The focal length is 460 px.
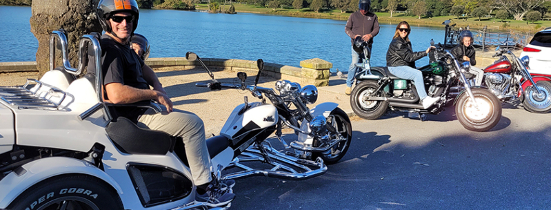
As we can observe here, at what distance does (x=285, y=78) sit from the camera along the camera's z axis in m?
11.5

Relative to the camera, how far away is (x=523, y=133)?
22.8 feet

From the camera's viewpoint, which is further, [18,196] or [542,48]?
[542,48]

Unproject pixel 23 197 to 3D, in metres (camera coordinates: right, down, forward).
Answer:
(-1.43, 0.53, 2.63)

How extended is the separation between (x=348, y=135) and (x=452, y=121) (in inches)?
127

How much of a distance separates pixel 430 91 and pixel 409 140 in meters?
1.43

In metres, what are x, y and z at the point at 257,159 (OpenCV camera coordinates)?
(-0.18, 0.55, 4.67)

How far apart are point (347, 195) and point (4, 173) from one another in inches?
114

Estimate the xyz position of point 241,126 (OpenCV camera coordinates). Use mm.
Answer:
(-307, 197, 4209)

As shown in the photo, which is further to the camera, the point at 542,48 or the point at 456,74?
the point at 542,48

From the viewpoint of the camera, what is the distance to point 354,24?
31.3 ft

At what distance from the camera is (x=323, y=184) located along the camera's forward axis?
15.5ft

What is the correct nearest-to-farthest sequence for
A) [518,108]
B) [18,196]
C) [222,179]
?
[18,196]
[222,179]
[518,108]

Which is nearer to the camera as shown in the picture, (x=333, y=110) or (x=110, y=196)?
(x=110, y=196)

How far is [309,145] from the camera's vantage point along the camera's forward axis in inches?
189

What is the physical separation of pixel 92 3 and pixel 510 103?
323 inches

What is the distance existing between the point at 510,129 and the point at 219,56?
624 inches

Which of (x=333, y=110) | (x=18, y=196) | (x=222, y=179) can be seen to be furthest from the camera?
(x=333, y=110)

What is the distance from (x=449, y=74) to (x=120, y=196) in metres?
5.91

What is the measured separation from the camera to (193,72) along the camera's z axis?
12188 millimetres

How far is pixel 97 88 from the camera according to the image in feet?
9.76

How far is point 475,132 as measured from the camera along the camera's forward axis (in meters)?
6.95

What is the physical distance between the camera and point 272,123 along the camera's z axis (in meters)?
4.23
